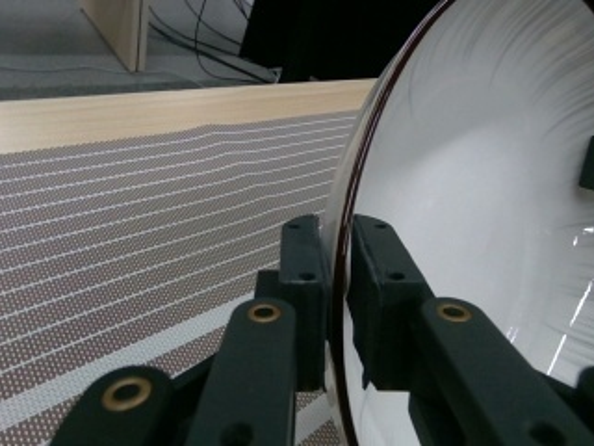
From the bowl near (503, 186), how far is the spot at pixel (593, 26)? Measure in centimetres.
Answer: 6.9
Note to self: check how much farther the spot at pixel (195, 75) is from the camera than the bowl near (503, 186). Measure in centimetres.
Answer: 150.5
Please tell me the depth of the spot at pixel (238, 123) as seen from the camera. Measure in centimetres.
Answer: 35.6
Range to the spot at pixel (374, 65)? Measure in centimetres.
Answer: 127.4
How far would I have to move to get from the spot at pixel (255, 125) to the spot at pixel (238, 123) in a straight line? Measure in centimetres.
Answer: 1.6
dist the spot at pixel (463, 238) to the spot at pixel (446, 309)? Measure in centimetres.
Answer: 10.4
How far off is the spot at pixel (195, 75) from the spot at pixel (374, 65)? Measure in centimetres.
Answer: 78.5
I'm trying to figure out how much farther back the spot at pixel (255, 125) is than the spot at pixel (463, 238). Any idea? Measure in centimetres.
Answer: 19.7
